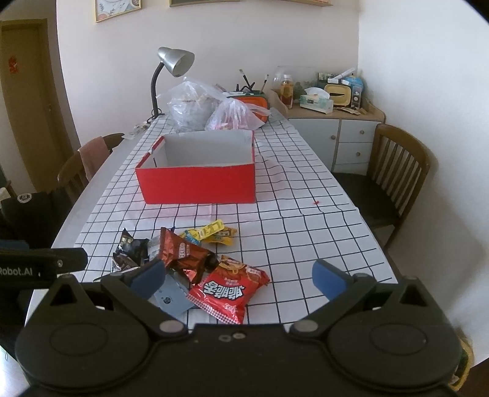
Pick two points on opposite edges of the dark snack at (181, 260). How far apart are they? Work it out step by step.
Actual size ≈ 5.3 cm
Edge pixels: (176, 271), (191, 242)
Size in pixels = √((191 - 176)² + (271 - 242)²) = 33 px
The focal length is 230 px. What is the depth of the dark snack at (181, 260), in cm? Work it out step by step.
Depth = focal length × actual size / size in pixels = 230 × 5.3 / 33 = 36.9 cm
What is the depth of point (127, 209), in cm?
52.6
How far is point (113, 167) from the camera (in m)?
0.72
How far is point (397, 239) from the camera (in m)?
1.02
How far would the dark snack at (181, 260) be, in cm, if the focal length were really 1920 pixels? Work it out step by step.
Depth = focal length × actual size / size in pixels = 1920 × 5.3 / 33 = 308.4 cm
